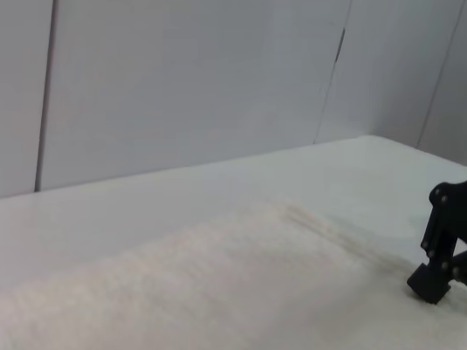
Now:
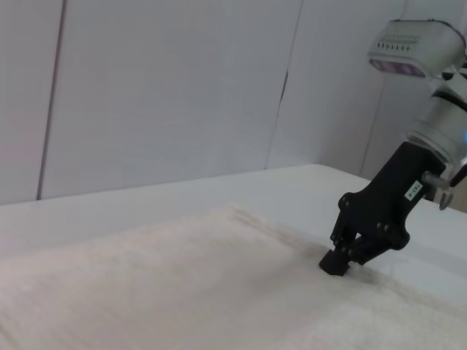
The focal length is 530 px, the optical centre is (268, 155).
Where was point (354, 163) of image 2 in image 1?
[413, 133]
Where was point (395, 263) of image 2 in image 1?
out of view
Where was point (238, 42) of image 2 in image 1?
out of view
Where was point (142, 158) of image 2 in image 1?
[169, 135]
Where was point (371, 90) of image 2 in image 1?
[436, 47]
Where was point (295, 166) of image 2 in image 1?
[348, 138]
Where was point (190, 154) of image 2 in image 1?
[228, 128]
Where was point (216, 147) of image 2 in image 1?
[259, 119]
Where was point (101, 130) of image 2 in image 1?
[116, 101]
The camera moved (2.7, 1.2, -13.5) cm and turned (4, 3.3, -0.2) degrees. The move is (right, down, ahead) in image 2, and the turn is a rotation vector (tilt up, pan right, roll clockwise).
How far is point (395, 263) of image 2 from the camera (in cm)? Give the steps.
Match in image 1: out of view, so can't triangulate
Depth: about 61.1 cm
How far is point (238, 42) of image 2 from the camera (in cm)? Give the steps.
Match in image 1: out of view, so can't triangulate
Depth: about 71.2 cm
